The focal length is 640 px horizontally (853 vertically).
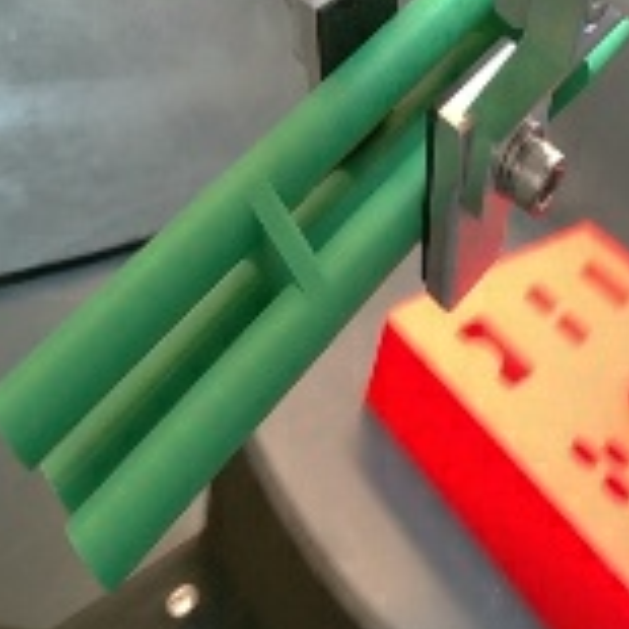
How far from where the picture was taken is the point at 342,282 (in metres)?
0.115

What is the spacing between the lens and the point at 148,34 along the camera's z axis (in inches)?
17.32

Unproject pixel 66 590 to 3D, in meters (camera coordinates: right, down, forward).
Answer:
(-0.100, 0.084, 0.265)

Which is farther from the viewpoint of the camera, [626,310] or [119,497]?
[626,310]

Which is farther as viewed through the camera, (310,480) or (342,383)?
(342,383)

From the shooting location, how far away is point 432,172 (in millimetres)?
116

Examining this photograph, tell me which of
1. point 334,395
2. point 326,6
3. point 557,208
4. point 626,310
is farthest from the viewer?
point 557,208

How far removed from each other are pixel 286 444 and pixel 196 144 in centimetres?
18.8

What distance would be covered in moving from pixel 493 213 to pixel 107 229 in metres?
0.327

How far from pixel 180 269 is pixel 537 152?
63 millimetres

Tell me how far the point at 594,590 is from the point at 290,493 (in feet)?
0.488

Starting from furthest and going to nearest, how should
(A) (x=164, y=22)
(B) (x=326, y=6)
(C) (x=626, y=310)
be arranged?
(A) (x=164, y=22) > (C) (x=626, y=310) > (B) (x=326, y=6)

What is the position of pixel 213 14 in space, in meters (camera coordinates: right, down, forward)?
(-0.073, -0.165, 0.474)

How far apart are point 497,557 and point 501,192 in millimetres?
237

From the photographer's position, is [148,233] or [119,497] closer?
[119,497]

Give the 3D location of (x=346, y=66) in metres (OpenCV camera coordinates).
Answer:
(0.007, -0.036, 0.125)

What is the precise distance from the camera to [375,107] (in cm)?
12.4

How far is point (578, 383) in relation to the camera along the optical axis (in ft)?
1.132

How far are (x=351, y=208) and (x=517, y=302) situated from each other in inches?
11.31

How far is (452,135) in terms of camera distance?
10.8 centimetres

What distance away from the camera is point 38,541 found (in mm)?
277

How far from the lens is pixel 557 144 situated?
57.3 centimetres

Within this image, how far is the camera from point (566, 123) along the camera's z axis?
22.38 inches
